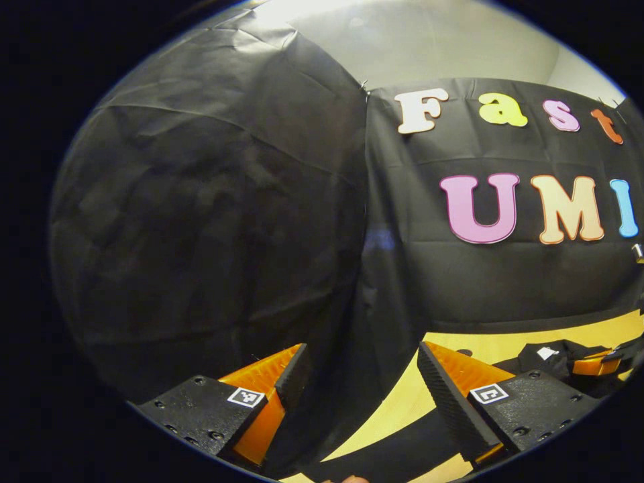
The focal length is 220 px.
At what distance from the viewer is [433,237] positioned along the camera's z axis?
2.424ft

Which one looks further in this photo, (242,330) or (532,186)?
(532,186)

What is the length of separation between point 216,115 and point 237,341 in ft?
1.393

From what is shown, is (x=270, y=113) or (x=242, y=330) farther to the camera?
(x=270, y=113)

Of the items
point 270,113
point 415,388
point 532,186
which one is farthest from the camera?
point 532,186

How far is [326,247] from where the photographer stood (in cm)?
58.6

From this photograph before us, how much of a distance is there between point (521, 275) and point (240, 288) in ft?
2.829

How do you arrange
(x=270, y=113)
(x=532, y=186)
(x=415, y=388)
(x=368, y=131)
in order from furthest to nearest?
1. (x=368, y=131)
2. (x=532, y=186)
3. (x=270, y=113)
4. (x=415, y=388)

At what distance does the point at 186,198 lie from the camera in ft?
0.820

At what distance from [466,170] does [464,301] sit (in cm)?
58.8

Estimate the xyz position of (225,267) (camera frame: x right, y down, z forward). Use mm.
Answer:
(-152, 45, 306)

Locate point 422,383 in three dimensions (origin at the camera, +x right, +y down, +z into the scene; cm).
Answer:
(19.5, 35.1, 32.1)

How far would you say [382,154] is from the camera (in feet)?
2.931

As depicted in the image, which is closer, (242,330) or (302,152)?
(242,330)

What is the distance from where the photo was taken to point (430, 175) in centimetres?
74.9

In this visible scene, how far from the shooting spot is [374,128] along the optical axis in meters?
0.907

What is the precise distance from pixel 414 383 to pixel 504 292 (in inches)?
21.25

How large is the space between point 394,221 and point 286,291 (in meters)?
0.617

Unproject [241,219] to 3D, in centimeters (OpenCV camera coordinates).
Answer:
(-13.8, -4.1, 34.3)

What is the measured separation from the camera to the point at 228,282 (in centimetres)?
30.6

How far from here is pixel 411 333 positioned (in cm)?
80.5

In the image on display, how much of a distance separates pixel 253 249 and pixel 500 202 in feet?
2.621

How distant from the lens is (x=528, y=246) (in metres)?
0.485
